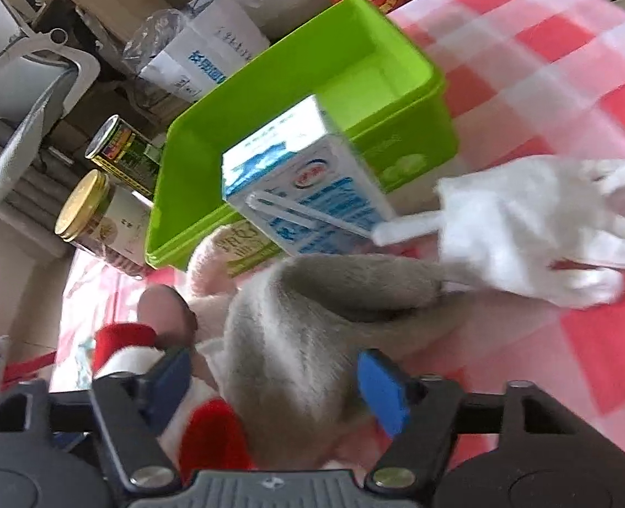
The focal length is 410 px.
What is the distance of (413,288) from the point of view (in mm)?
179

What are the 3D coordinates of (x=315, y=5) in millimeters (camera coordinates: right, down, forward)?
(28, -796, 1150)

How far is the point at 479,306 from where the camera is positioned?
7.93 inches

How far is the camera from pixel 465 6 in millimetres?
335

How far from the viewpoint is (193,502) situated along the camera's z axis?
4.8cm

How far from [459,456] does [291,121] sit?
0.579 feet

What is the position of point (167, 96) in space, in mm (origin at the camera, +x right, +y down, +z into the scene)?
(-487, -545, 1273)

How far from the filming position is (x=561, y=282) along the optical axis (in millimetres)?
168

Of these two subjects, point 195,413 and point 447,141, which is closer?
point 195,413

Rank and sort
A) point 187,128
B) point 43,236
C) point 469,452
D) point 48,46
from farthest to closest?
1. point 43,236
2. point 48,46
3. point 187,128
4. point 469,452

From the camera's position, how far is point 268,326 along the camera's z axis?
0.602 feet

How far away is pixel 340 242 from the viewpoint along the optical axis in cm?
23.3

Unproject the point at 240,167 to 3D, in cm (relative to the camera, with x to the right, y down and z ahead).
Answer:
(-3.6, -4.3, 20.2)

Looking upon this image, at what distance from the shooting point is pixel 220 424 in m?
0.163

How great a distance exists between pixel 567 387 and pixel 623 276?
2.43 inches

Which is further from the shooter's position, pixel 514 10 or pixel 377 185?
pixel 514 10

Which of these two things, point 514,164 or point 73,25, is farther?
point 73,25

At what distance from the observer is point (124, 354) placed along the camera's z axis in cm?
17.6

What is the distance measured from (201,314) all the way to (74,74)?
1122mm

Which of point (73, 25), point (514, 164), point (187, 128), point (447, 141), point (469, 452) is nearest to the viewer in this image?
point (469, 452)

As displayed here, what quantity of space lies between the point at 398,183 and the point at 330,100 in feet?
0.495

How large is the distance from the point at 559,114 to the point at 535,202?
105mm

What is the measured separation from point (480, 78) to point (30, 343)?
5.752ft
